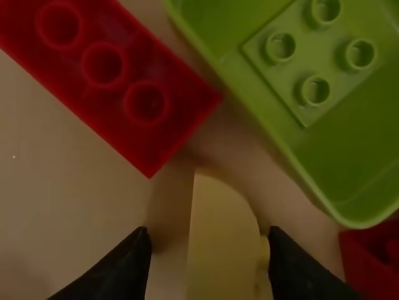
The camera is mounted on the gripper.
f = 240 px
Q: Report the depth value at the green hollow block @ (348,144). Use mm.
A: 69 mm
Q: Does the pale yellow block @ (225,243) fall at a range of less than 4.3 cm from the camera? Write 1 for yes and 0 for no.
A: 0
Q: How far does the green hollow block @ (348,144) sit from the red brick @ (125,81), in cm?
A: 6.8 cm
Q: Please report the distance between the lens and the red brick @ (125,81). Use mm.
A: 74 mm
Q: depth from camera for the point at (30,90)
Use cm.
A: 9.2 cm
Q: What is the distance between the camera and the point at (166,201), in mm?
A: 97 mm
